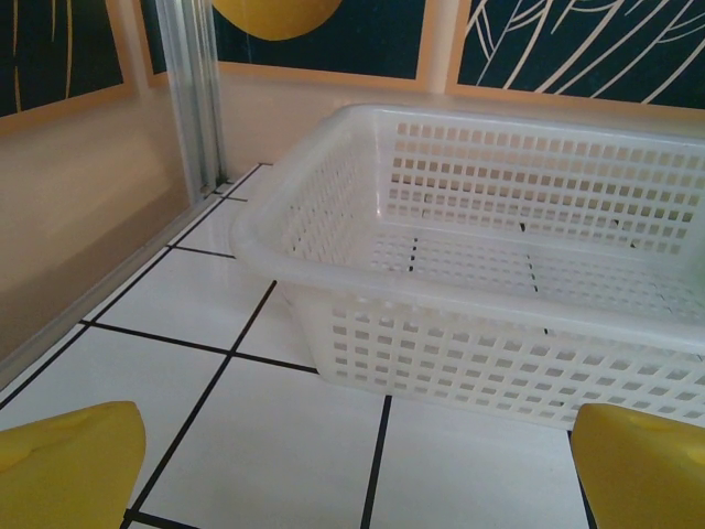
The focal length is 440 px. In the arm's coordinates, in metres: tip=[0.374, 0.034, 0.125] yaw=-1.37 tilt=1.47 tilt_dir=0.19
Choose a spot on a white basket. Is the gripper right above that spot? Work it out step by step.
White basket: pixel (463, 332)
Where the gripper would land: below the image
Error right in the image ≈ 0.050 m
Error up in the image ≈ 0.085 m
Image right, in the arm's axes = (cos(yaw), sin(yaw)) = (cos(-1.37), sin(-1.37)) = (0.199, -0.980)
Image up, in the arm's axes = (-sin(yaw), cos(yaw)) = (0.980, 0.199)
Move = error right * image right + error up * image up = 0.050 * (0.199, -0.980) + 0.085 * (0.980, 0.199) = (0.093, -0.032) m
Target = tip + move = (0.374, 0.034) + (0.093, -0.032) = (0.467, 0.002) m
Distance to move = sqrt(0.093^2 + (-0.032)^2) = 0.098 m
Lined up (within 0.02 m)? 0.098 >= 0.02, so no
